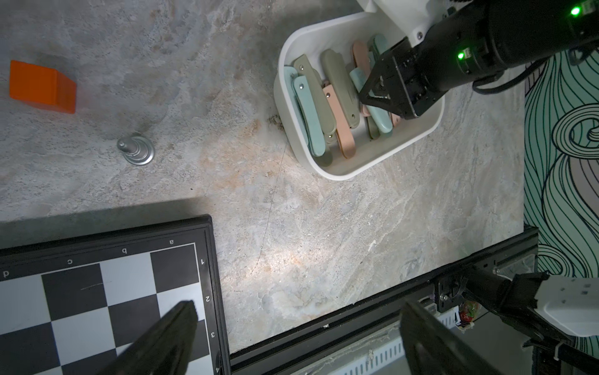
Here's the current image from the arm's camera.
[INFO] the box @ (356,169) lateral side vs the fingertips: right
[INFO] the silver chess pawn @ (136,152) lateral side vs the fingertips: left
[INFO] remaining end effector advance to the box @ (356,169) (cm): 17.8
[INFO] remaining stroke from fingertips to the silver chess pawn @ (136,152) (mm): 131
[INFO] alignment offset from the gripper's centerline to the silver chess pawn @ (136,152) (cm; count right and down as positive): -15.1, -2.9
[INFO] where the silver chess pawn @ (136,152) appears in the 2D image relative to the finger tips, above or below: above
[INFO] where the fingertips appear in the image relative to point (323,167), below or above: below
